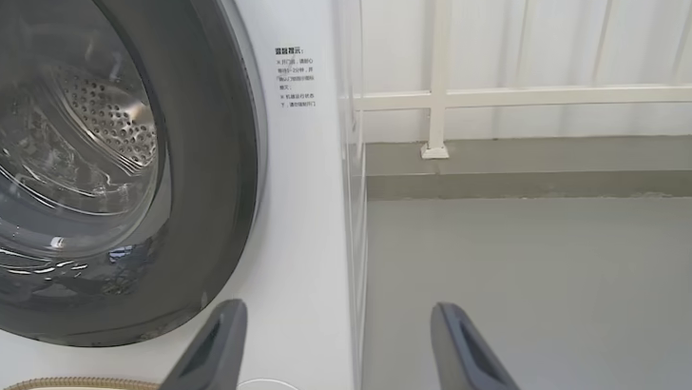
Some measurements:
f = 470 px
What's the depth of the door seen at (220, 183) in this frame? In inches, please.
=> 14.4 inches
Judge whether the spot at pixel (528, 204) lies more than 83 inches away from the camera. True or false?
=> false
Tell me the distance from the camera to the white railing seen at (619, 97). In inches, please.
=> 46.9 inches
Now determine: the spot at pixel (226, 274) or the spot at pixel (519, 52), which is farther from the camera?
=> the spot at pixel (519, 52)
